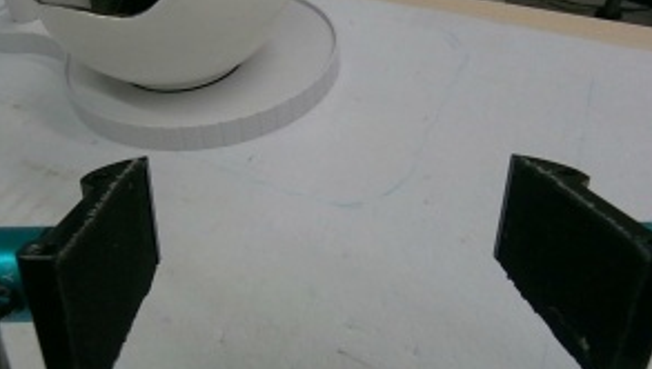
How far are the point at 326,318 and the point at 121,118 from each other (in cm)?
15.1

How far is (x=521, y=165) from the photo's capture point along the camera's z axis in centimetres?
10.3

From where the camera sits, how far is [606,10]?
103.5 cm

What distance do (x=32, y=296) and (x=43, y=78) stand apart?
11.02 inches

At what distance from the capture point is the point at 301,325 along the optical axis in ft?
0.576

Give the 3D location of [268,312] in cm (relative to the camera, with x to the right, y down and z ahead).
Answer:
(-2.2, 4.8, 17.9)

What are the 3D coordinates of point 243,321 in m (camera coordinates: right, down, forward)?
(-0.031, 0.051, 0.176)

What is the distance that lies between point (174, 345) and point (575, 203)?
0.138 metres

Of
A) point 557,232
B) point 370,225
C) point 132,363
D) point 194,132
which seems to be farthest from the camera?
point 194,132

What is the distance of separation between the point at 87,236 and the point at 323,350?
0.370ft

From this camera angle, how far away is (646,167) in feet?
0.785

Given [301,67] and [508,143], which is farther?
[301,67]

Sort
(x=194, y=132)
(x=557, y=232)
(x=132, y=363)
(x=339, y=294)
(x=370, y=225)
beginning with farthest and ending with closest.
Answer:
1. (x=194, y=132)
2. (x=370, y=225)
3. (x=339, y=294)
4. (x=132, y=363)
5. (x=557, y=232)

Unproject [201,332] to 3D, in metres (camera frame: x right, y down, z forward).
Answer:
(-0.046, 0.055, 0.172)

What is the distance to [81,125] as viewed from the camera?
261 millimetres

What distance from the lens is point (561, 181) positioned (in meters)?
0.094

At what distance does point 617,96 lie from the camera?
0.925 feet

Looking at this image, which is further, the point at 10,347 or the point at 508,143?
the point at 508,143

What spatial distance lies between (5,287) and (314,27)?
27.0 centimetres

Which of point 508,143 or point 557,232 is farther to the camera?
point 508,143

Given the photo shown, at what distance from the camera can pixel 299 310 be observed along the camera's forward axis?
18.0cm

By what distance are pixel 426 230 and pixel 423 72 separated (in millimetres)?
126

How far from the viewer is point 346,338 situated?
172 mm
